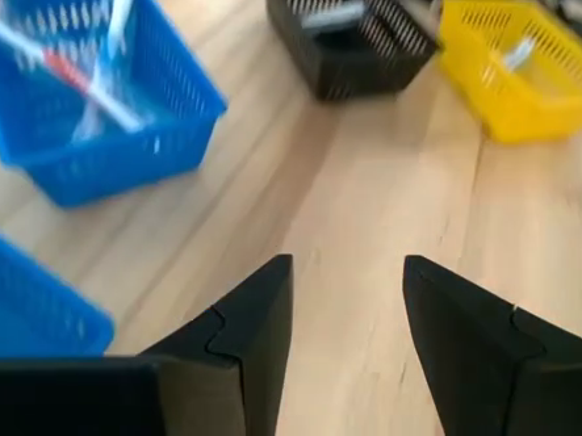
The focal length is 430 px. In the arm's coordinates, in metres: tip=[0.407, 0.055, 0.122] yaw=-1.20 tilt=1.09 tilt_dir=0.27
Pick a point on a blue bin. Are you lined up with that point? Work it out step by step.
Blue bin: pixel (88, 171)
Where the gripper would land, going straight down: (279, 419)
Gap right in the picture ≈ -0.116 m
Gap up in the picture ≈ 0.105 m
Picture right, in the arm's axes = (cos(yaw), sin(yaw)) = (cos(-1.20), sin(-1.20)) = (0.362, -0.932)
Picture up, in the arm's axes = (-sin(yaw), cos(yaw)) = (0.932, 0.362)
Move = gap right * picture right + gap up * picture up = -0.116 * (0.362, -0.932) + 0.105 * (0.932, 0.362) = (0.056, 0.146) m
Target = tip + move = (0.407, 0.055) + (0.056, 0.146) = (0.463, 0.201) m
Length of the move = sqrt(0.056^2 + 0.146^2) = 0.156 m
Lined up (within 0.02 m)? 0.156 >= 0.02, so no
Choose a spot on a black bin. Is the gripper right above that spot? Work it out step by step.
Black bin: pixel (363, 61)
Where the gripper would land, going straight down: (279, 419)
Gap right in the picture ≈ 0.041 m
Gap up in the picture ≈ 0.235 m
Picture right, in the arm's axes = (cos(yaw), sin(yaw)) = (cos(-1.20), sin(-1.20)) = (0.362, -0.932)
Picture up, in the arm's axes = (-sin(yaw), cos(yaw)) = (0.932, 0.362)
Move = gap right * picture right + gap up * picture up = 0.041 * (0.362, -0.932) + 0.235 * (0.932, 0.362) = (0.234, 0.047) m
Target = tip + move = (0.407, 0.055) + (0.234, 0.047) = (0.641, 0.102) m
Length of the move = sqrt(0.234^2 + 0.047^2) = 0.239 m
Lined up (within 0.02 m)? 0.239 >= 0.02, so no
